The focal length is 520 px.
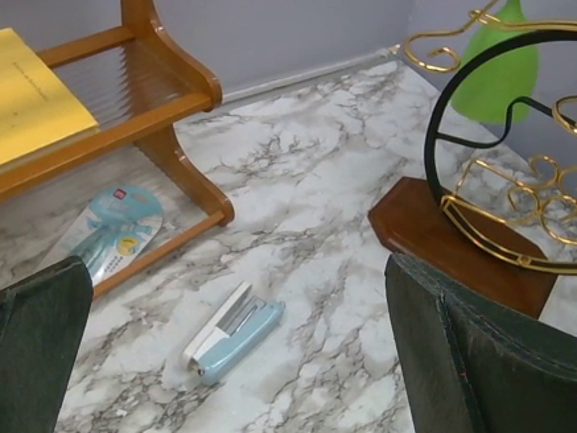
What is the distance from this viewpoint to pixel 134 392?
448 mm

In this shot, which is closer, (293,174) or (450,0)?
(293,174)

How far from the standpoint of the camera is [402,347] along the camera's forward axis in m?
0.138

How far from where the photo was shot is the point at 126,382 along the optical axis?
452mm

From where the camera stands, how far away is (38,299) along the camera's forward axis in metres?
0.112

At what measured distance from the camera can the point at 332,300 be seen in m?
0.549

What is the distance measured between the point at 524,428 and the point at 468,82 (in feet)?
1.658

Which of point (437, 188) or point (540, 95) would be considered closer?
point (437, 188)

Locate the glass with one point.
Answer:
[502,58]

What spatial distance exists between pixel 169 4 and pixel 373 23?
37.7 centimetres

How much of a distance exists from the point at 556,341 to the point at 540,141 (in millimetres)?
790

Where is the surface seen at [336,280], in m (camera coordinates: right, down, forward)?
(0.051, 0.069, 0.566)

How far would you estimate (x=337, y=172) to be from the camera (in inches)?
26.57

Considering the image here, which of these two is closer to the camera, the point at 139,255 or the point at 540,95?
the point at 139,255

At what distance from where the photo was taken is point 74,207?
0.553 m

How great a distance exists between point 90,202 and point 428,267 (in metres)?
0.486

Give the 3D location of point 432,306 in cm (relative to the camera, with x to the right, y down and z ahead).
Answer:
(3.1, 1.9, 11.3)

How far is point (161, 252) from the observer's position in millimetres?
510
